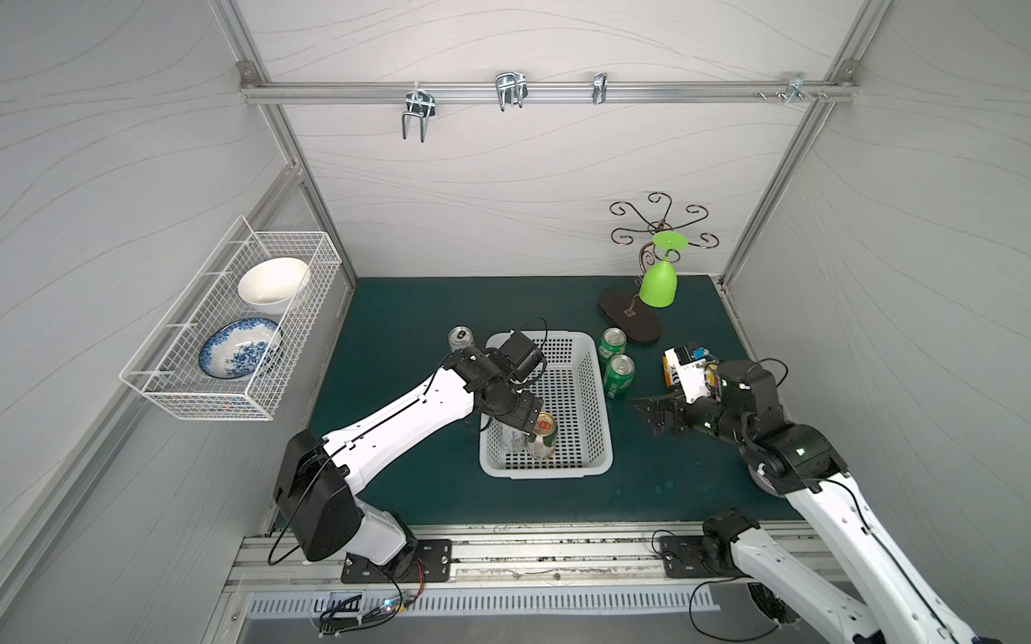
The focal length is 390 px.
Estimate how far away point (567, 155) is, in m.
0.96
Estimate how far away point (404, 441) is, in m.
0.46
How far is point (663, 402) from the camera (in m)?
0.63
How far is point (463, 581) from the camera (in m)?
0.73
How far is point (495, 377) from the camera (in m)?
0.55
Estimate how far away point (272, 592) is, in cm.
72.4
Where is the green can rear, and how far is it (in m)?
(614, 341), 0.962 m
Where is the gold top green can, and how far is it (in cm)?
(545, 430), 80.7 cm
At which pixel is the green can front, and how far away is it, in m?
(621, 368), 0.910 m
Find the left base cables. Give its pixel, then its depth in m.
(346, 617), 0.711 m
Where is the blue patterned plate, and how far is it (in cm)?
(235, 349), 66.2 cm
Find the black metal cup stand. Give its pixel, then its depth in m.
(638, 317), 1.139 m
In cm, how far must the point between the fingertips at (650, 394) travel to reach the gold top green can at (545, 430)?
22.5
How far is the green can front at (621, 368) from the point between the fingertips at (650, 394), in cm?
18.3
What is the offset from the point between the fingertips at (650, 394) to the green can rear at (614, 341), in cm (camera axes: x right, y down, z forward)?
-1.4, -8.3, 23.3
